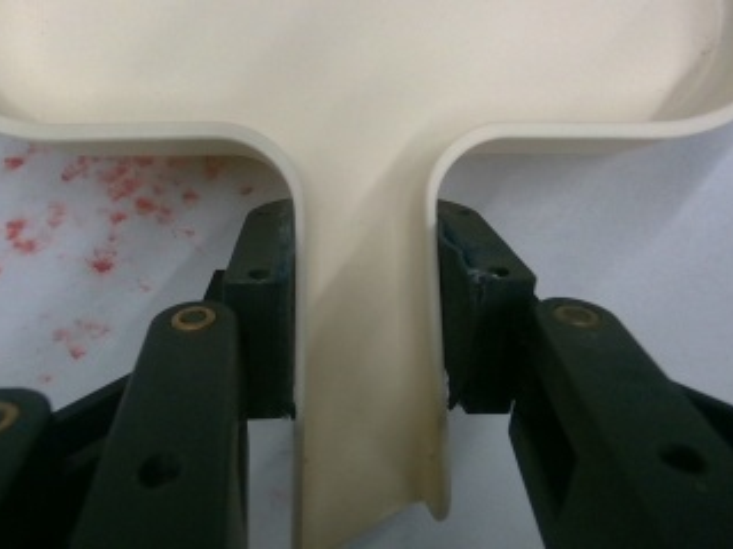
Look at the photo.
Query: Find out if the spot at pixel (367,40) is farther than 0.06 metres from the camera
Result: Yes
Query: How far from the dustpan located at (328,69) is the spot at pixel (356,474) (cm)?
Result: 8.2 centimetres
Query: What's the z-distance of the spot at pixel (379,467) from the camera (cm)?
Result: 9.9 centimetres
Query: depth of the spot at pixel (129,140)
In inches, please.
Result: 3.1 inches
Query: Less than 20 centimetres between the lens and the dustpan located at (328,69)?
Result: Yes
